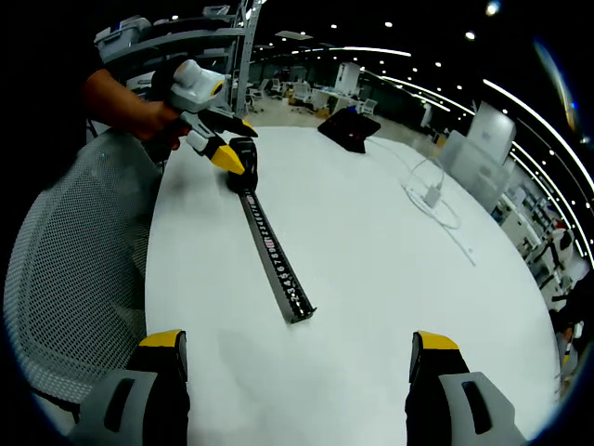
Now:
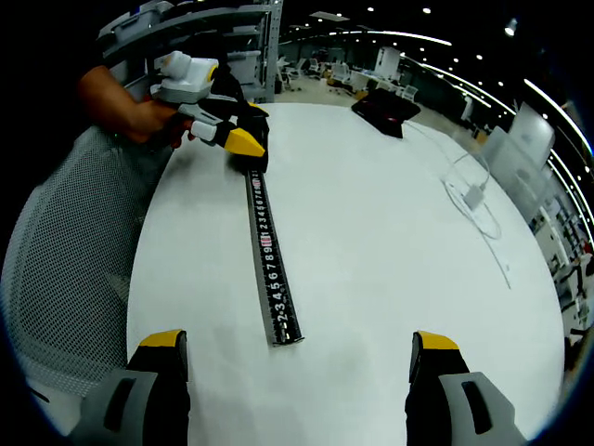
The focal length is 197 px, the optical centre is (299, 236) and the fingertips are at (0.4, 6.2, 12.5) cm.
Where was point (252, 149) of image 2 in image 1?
[234, 166]
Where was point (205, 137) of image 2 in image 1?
[197, 148]
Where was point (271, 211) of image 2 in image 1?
[268, 221]
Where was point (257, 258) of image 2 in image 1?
[264, 258]
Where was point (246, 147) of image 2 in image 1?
[229, 164]
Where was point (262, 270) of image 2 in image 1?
[271, 266]
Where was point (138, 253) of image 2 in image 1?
[148, 261]
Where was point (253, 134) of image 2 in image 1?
[237, 152]
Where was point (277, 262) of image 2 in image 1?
[282, 259]
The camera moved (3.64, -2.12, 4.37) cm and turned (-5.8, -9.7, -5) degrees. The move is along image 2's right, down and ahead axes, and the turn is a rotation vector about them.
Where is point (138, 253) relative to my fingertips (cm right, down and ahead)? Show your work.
In image 1: (148, 261)
Lens distortion: too large to triangulate
Depth ≈ 18.2 cm
Right of the camera ≈ -19.7 cm
Down from the camera ≈ 2.1 cm
From the fingertips = (right, down, depth) − fingertips = (-19.7, 2.1, 18.2) − (0.4, 6.2, 12.5) = (-20.1, -4.1, 5.7) cm
Would closing now pinch that exact spot? no
